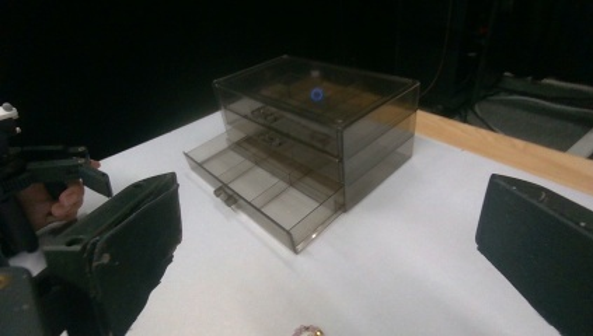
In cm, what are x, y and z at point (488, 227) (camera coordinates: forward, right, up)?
(8.1, 5.1, -1.6)

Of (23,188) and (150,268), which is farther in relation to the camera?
(23,188)

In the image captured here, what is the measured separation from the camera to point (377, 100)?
1.012 feet

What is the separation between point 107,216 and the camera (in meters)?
0.064

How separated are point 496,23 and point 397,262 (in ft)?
5.225

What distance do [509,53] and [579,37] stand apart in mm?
288

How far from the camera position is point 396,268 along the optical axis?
0.267m

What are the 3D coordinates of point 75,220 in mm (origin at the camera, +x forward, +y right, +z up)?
(372, -274, -65)

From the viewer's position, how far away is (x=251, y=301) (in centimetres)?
26.0

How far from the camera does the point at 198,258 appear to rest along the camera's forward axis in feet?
0.999

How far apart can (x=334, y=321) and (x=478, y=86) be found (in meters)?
1.572

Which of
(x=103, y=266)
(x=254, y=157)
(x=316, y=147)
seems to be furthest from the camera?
(x=254, y=157)

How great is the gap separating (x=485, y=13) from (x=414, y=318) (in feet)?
5.367

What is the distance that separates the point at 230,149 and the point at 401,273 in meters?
0.300

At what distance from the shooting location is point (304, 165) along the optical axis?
35.8 centimetres

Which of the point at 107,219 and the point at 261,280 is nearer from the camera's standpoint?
the point at 107,219

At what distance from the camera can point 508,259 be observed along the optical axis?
7.5 centimetres

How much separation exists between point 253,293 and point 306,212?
10.4cm

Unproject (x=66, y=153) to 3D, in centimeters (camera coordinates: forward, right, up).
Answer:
(31.1, -23.7, 1.5)

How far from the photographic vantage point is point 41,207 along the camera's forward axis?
0.325 meters

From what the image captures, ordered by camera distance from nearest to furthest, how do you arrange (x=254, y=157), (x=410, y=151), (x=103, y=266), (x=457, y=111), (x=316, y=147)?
(x=103, y=266), (x=316, y=147), (x=410, y=151), (x=254, y=157), (x=457, y=111)

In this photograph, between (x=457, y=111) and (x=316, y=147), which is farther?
(x=457, y=111)

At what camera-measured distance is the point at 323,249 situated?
0.294 meters
